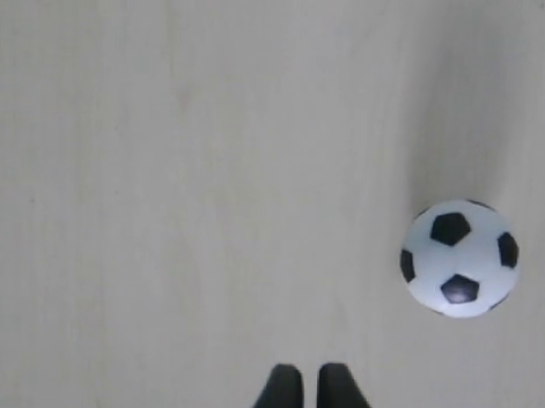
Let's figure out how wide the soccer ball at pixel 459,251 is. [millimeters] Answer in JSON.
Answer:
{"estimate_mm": 33}
